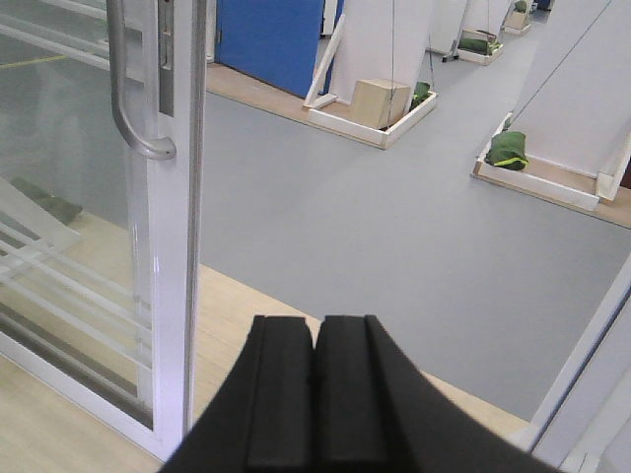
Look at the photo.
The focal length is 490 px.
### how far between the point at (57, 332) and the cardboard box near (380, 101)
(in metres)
2.15

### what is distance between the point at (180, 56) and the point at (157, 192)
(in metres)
0.22

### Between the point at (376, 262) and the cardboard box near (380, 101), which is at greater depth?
cardboard box near (380, 101)

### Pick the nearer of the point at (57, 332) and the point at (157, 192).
point at (157, 192)

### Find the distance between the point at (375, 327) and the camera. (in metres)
0.11

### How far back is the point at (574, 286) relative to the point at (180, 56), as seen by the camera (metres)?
1.27

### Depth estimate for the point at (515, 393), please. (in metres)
1.42

